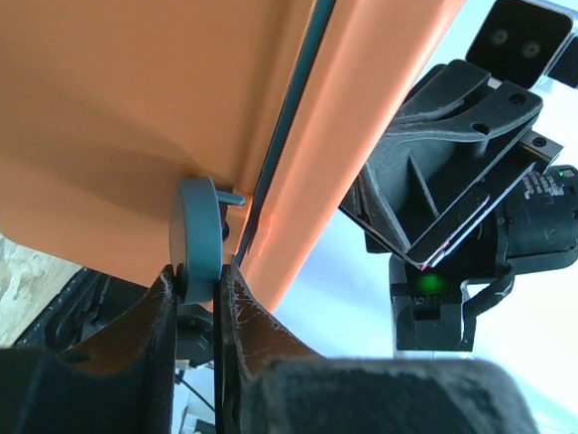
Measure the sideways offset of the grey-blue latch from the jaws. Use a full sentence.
Taken left-right from the claw, the grey-blue latch is located 2mm to the left.
